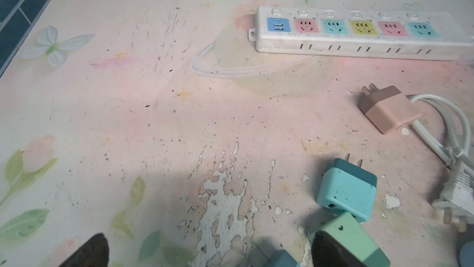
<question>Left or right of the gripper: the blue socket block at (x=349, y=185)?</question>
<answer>Right.</answer>
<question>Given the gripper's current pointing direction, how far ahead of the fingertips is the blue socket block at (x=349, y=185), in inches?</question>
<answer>3.4 in.</answer>
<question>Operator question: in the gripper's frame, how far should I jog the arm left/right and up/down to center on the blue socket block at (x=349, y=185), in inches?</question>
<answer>Right by 5.2 in / down by 2.2 in.</answer>
